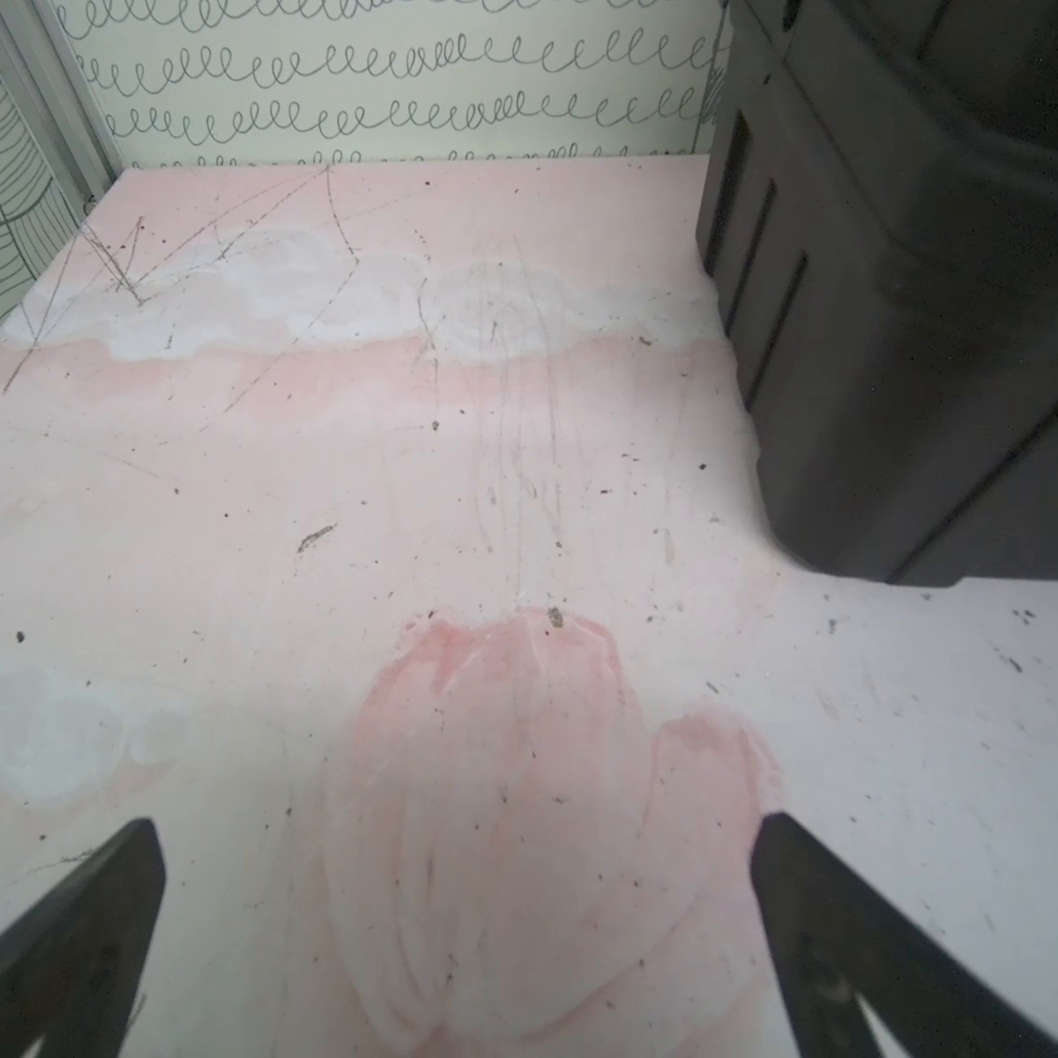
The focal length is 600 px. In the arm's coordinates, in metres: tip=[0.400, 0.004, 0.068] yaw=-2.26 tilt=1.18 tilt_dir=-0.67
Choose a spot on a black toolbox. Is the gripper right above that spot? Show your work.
Black toolbox: at (995, 320)
Where the gripper would land: (474, 913)
Error right in the image ≈ 0.103 m
Error up in the image ≈ 0.073 m
Image right, in the arm's axes = (cos(yaw), sin(yaw)) = (cos(-2.26), sin(-2.26)) = (-0.636, -0.772)
Image up, in the arm's axes = (-sin(yaw), cos(yaw)) = (0.772, -0.636)
Move = error right · image right + error up · image up = 0.103 · (-0.636, -0.772) + 0.073 · (0.772, -0.636) = (-0.009, -0.126) m
Goal = tip + move = (0.400, 0.004) + (-0.009, -0.126) = (0.391, -0.122) m
Length of the move = √((-0.009)² + (-0.126)²) = 0.126 m
Lined up (within 0.02 m)? 0.126 ≥ 0.02, so no
